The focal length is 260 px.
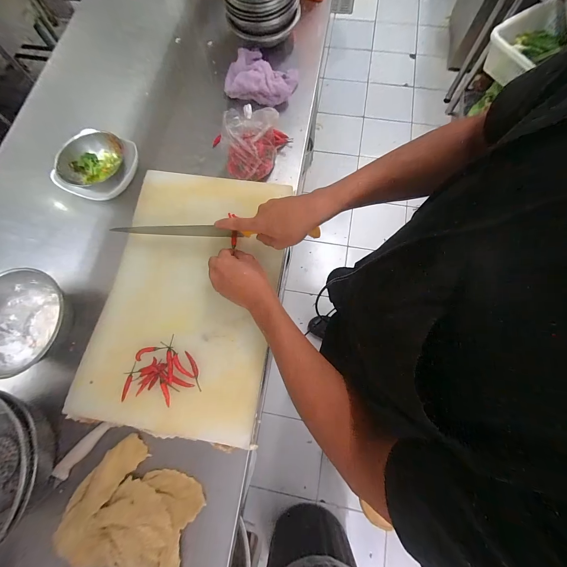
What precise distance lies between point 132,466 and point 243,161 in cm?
56.6

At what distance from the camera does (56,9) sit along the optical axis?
1616 millimetres

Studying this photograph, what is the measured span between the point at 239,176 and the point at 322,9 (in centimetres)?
60.3

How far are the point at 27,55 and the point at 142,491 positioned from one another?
2.381 m

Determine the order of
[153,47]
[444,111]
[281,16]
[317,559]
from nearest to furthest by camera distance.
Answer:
1. [281,16]
2. [153,47]
3. [317,559]
4. [444,111]

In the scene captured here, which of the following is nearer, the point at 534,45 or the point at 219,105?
the point at 219,105

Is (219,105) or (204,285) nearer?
(204,285)

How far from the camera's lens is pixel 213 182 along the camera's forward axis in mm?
499

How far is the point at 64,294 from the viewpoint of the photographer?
468 mm

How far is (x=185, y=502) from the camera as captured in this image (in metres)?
0.387

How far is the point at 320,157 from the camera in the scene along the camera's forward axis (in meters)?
1.580

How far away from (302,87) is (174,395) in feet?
2.368

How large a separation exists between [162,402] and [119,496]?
14.0 centimetres

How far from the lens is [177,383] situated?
0.411m

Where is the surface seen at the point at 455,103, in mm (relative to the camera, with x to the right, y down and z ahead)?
(1063, -1114, 1605)

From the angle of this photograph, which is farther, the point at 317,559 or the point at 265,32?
the point at 317,559

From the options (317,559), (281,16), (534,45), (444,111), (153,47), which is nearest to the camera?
(281,16)

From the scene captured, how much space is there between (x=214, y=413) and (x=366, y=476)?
0.781 feet

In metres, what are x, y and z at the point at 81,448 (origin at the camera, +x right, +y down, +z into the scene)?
(-0.325, 0.264, 0.416)

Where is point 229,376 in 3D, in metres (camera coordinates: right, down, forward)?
(-0.088, 0.150, 0.419)

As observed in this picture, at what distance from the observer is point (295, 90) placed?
24.65 inches

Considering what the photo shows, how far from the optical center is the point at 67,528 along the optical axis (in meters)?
0.352

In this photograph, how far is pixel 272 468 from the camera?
115.4 cm
